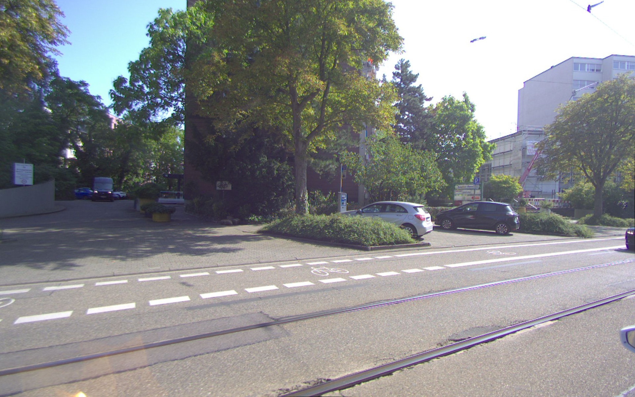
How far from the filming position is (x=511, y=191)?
41238 millimetres

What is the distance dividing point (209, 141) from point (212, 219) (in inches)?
164

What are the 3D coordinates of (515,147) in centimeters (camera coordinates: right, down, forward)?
(2819, -737, 4690)

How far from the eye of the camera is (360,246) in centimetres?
997

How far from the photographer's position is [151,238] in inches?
411

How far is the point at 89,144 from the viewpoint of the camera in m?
54.0

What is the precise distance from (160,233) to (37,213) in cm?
1305

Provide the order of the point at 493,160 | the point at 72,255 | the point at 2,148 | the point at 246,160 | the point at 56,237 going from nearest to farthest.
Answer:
the point at 72,255, the point at 56,237, the point at 246,160, the point at 2,148, the point at 493,160

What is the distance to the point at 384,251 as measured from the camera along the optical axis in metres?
9.62

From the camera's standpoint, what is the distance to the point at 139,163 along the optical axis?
6481 centimetres

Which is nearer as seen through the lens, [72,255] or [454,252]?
[72,255]

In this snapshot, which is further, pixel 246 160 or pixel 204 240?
pixel 246 160

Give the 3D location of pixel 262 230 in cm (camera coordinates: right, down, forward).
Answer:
(-224, 111, 1267)

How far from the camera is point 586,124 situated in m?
24.4

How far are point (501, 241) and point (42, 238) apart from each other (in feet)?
52.4

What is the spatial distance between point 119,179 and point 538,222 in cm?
6533

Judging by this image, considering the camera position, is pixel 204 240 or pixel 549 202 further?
pixel 549 202

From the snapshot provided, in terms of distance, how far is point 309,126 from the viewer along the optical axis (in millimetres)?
12766

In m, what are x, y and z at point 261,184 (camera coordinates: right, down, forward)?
(-2.95, -0.82, 16.50)

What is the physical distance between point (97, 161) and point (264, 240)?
55.3 meters

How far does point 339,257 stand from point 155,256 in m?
4.57

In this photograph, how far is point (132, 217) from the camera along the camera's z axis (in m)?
17.5

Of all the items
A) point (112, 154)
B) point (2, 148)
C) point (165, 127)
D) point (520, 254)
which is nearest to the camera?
point (520, 254)
